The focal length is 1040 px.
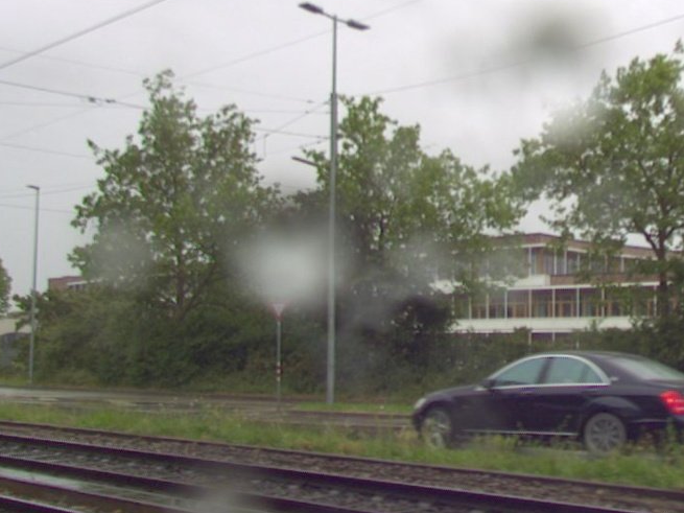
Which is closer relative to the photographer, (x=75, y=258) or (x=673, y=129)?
(x=673, y=129)

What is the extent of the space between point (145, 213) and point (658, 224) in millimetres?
22557

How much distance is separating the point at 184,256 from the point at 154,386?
751cm

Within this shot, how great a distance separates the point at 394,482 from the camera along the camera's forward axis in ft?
38.6

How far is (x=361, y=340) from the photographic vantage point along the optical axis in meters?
40.7

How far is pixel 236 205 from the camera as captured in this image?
43412 mm

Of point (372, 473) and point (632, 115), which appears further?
point (632, 115)

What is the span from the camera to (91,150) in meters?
50.1

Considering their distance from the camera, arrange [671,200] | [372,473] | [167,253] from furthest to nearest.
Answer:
[167,253], [671,200], [372,473]

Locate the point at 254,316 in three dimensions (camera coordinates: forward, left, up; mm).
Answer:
(50769, 4094, -2809)

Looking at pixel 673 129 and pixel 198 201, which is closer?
pixel 673 129

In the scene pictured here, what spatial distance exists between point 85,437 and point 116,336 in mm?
36641

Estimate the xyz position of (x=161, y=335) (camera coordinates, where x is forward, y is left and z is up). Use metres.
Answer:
(47.60, 7.93, -3.47)

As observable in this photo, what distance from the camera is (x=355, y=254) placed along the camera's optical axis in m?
41.2

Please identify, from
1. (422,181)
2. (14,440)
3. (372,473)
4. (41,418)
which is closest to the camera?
(372,473)

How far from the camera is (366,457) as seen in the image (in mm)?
13165

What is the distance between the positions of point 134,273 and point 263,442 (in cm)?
3663

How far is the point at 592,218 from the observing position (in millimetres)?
30390

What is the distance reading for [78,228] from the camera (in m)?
48.8

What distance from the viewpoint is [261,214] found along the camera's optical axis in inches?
1724

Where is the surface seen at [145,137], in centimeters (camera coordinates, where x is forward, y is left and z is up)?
(4660, 828, 490)

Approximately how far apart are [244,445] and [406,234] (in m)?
23.1

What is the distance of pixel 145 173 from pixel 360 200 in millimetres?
10870
